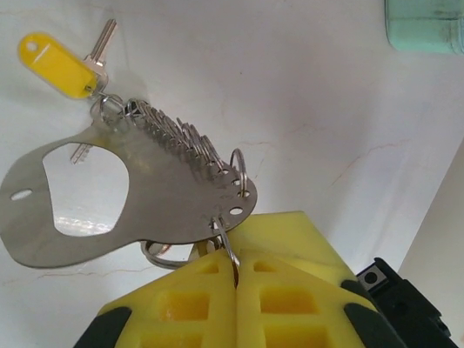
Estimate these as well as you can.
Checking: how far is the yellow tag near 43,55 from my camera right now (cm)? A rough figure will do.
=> 20 cm
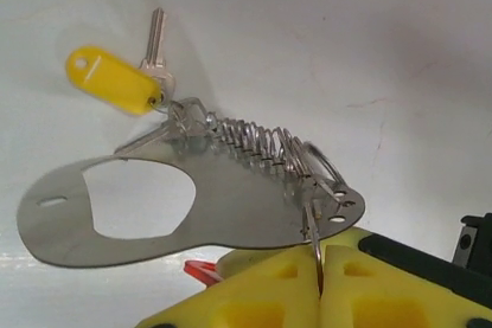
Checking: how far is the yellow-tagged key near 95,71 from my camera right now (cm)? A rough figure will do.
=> 23 cm
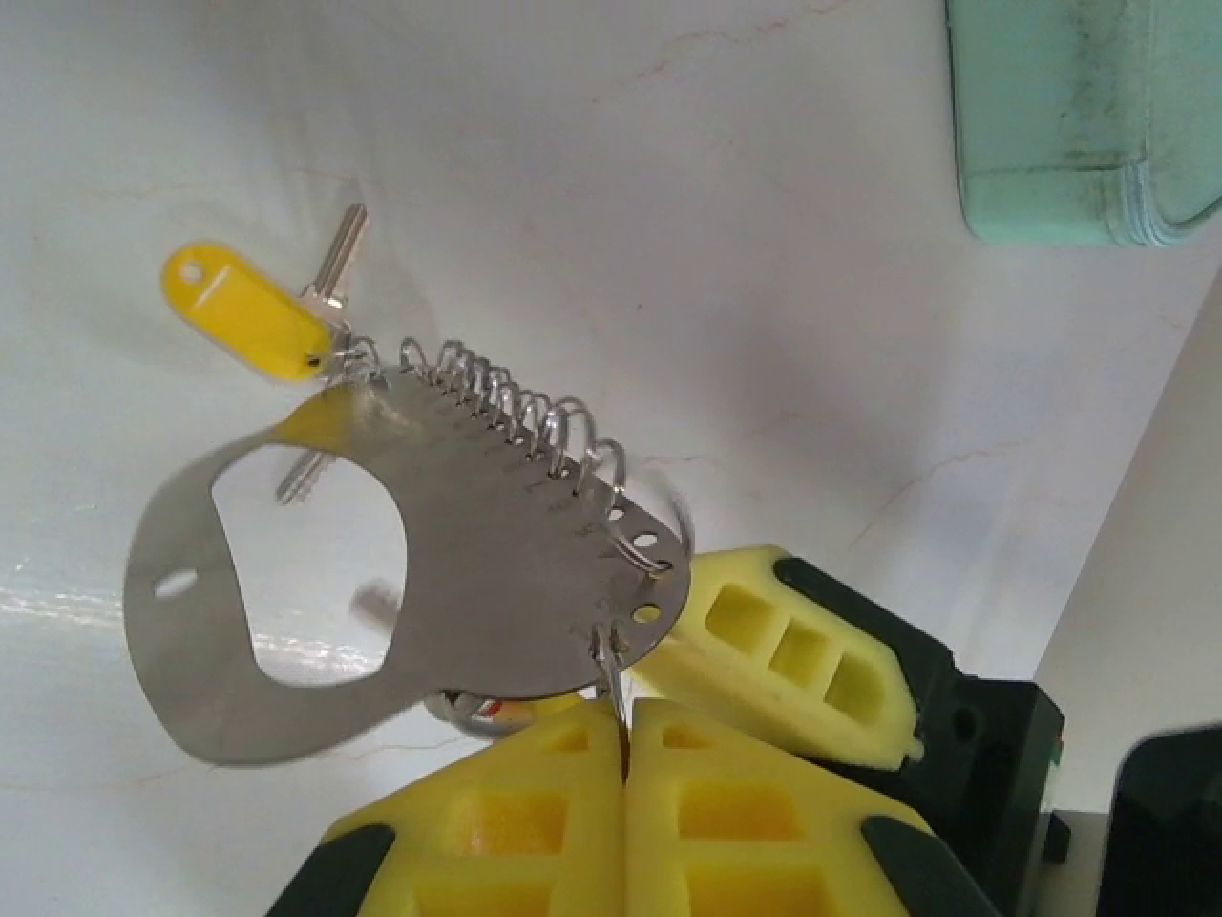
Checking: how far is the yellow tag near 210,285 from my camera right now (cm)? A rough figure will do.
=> 21 cm
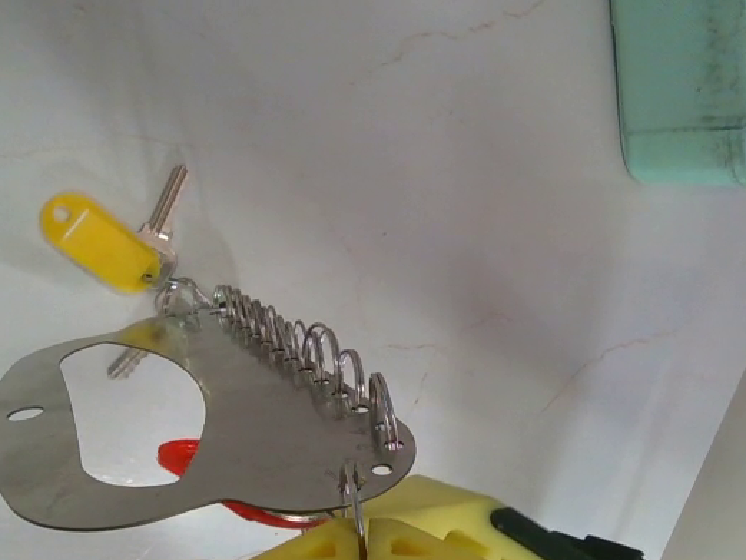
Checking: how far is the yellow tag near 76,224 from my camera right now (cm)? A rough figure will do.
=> 21 cm
